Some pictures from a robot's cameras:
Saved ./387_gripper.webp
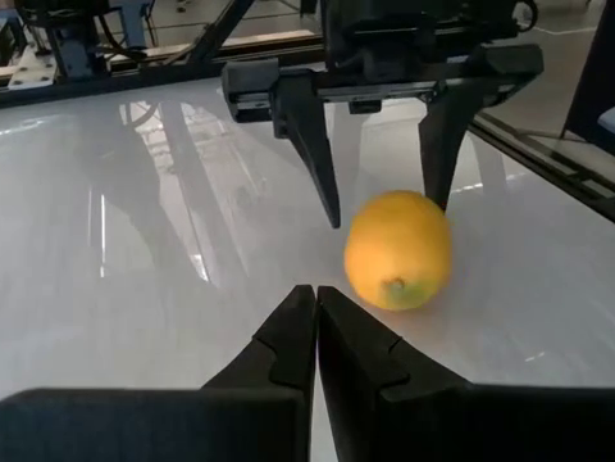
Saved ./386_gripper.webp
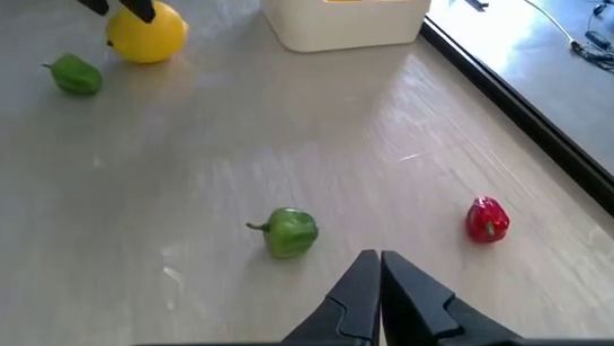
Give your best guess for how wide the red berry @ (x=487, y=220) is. about 3.0 cm
